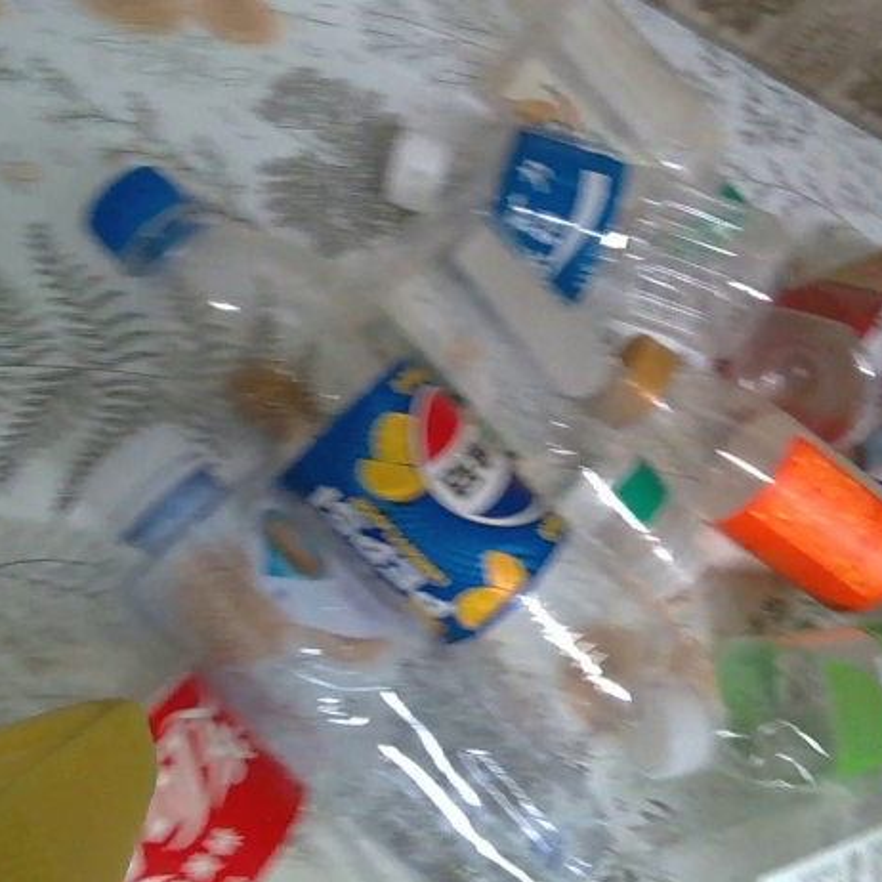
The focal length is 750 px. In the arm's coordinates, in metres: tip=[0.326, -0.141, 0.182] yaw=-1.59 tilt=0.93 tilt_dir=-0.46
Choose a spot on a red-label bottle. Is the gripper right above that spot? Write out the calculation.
Red-label bottle: at (205, 821)
Spot straight below the gripper: (285, 739)
Error right in the image ≈ -0.021 m
Error up in the image ≈ -0.017 m
Image right, in the arm's axes = (cos(yaw), sin(yaw)) = (cos(-1.59), sin(-1.59)) = (-0.019, -1.000)
Image up, in the arm's axes = (-sin(yaw), cos(yaw)) = (1.000, -0.019)
Move = error right * image right + error up * image up = -0.021 * (-0.019, -1.000) + (-0.017) * (1.000, -0.019) = (-0.017, 0.021) m
Target = tip + move = (0.326, -0.141) + (-0.017, 0.021) = (0.309, -0.120) m
Distance to move = sqrt((-0.017)^2 + 0.021^2) = 0.027 m
Lined up (within 0.02 m)? 0.027 >= 0.02, so no
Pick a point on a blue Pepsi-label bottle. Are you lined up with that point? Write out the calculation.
Blue Pepsi-label bottle: at (434, 499)
Spot straight below the gripper: (285, 739)
Error right in the image ≈ 0.033 m
Error up in the image ≈ 0.066 m
Image right, in the arm's axes = (cos(yaw), sin(yaw)) = (cos(-1.59), sin(-1.59)) = (-0.019, -1.000)
Image up, in the arm's axes = (-sin(yaw), cos(yaw)) = (1.000, -0.019)
Move = error right * image right + error up * image up = 0.033 * (-0.019, -1.000) + 0.066 * (1.000, -0.019) = (0.065, -0.034) m
Target = tip + move = (0.326, -0.141) + (0.065, -0.034) = (0.391, -0.175) m
Distance to move = sqrt(0.065^2 + (-0.034)^2) = 0.073 m
Lined up (within 0.02 m)? 0.073 >= 0.02, so no
